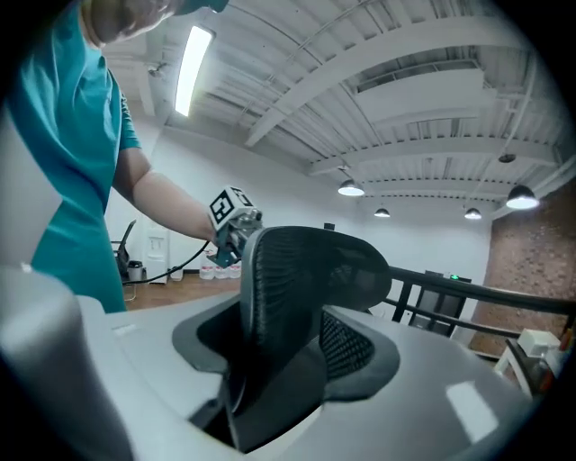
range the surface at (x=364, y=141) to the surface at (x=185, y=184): 3.9 meters
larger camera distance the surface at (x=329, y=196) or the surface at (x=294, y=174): The surface at (x=329, y=196)
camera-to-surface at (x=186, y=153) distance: 2.2 meters
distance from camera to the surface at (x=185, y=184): 2.3 meters
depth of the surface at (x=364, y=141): 2.5 meters
